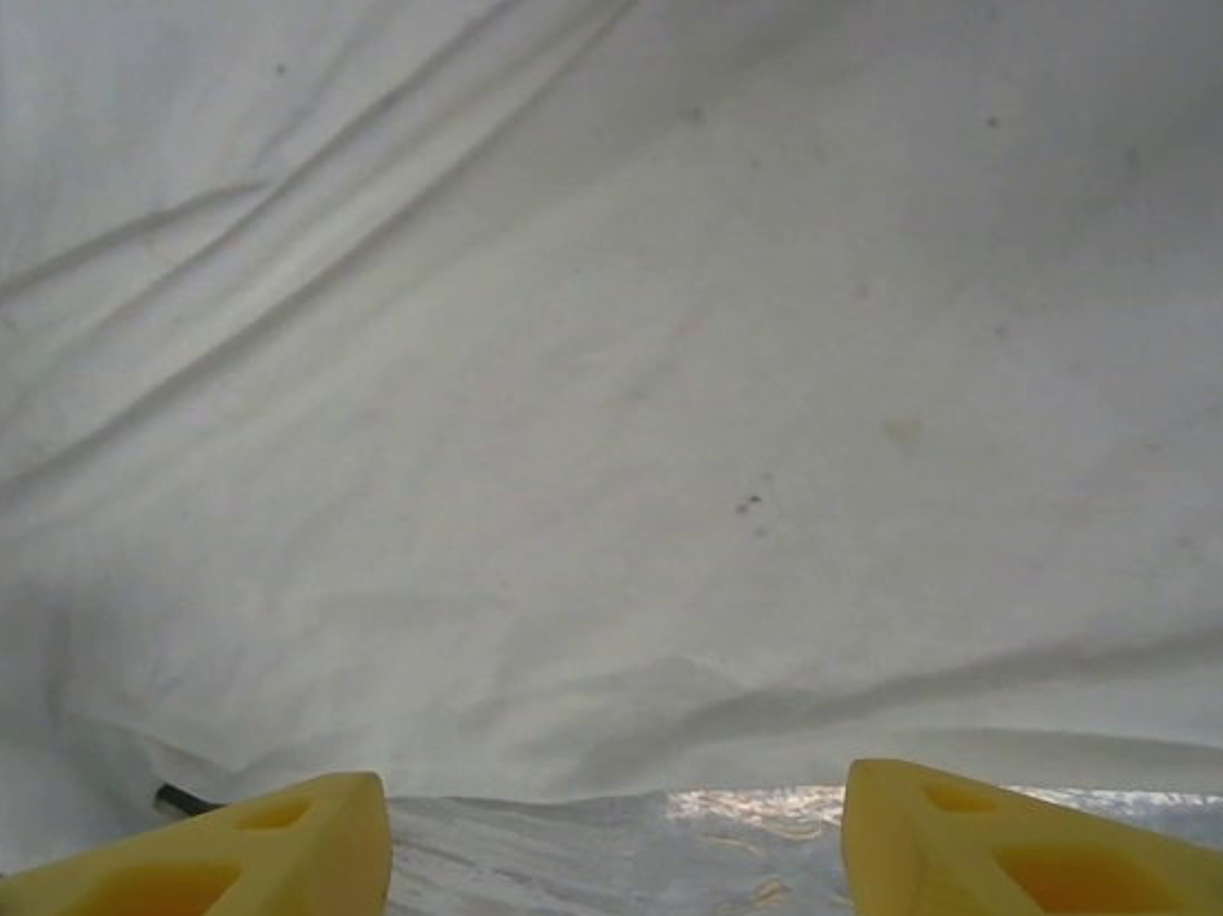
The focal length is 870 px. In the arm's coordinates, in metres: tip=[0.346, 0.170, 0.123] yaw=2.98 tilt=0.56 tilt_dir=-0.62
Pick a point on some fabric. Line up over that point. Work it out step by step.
Fabric: at (506, 374)
Going straight down, the gripper lands at: (854, 552)
Error right in the image ≈ -0.086 m
Error up in the image ≈ 0.037 m
Image right, in the arm's axes = (cos(yaw), sin(yaw)) = (cos(2.98), sin(2.98)) = (-0.987, 0.161)
Image up, in the arm's axes = (-sin(yaw), cos(yaw)) = (-0.161, -0.987)
Move = error right * image right + error up * image up = -0.086 * (-0.987, 0.161) + 0.037 * (-0.161, -0.987) = (0.079, -0.050) m
Target = tip + move = (0.346, 0.170) + (0.079, -0.050) = (0.425, 0.120) m
Length of the move = sqrt(0.079^2 + (-0.050)^2) = 0.093 m
Lined up before the move (within 0.02 m)? 0.093 >= 0.02, so no
